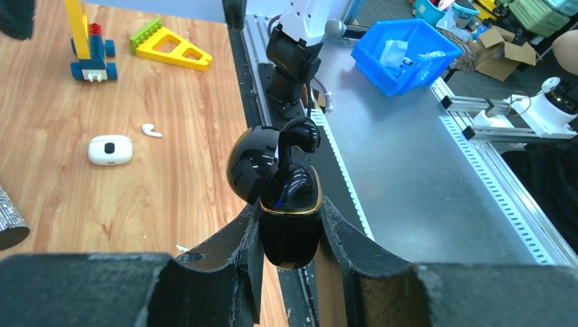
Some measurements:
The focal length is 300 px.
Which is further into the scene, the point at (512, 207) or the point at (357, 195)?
The point at (512, 207)
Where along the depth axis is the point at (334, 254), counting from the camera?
8.1cm
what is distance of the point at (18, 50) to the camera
47.5cm
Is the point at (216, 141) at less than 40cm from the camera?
No
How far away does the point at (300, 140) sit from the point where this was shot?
12.5cm
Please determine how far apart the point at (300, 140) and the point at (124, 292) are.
9.9cm
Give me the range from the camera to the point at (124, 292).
3.2cm
